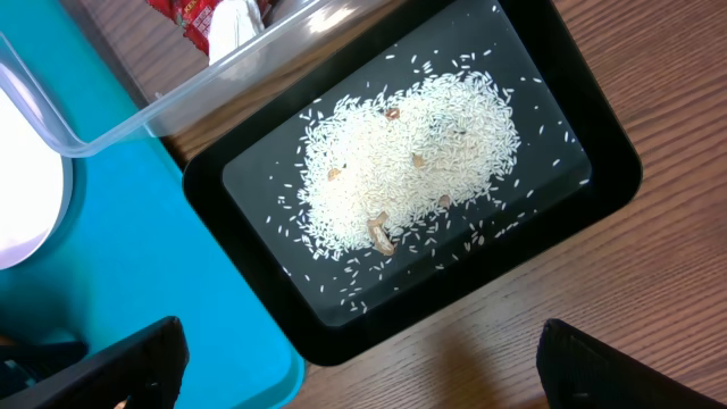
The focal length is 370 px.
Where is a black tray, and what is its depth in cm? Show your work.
Position in the image: (582, 188)
Endpoints: (234, 262), (584, 65)
Size in the image = sqrt((584 - 234)^2 + (262 - 65)^2) = 402 px
Actual size: about 27.7 cm
Depth = focal length * actual size / size in the image = 370 * 27.7 / 402 = 25.5 cm
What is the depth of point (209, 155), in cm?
26.8
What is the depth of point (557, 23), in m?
0.228
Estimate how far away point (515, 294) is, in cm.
30.3
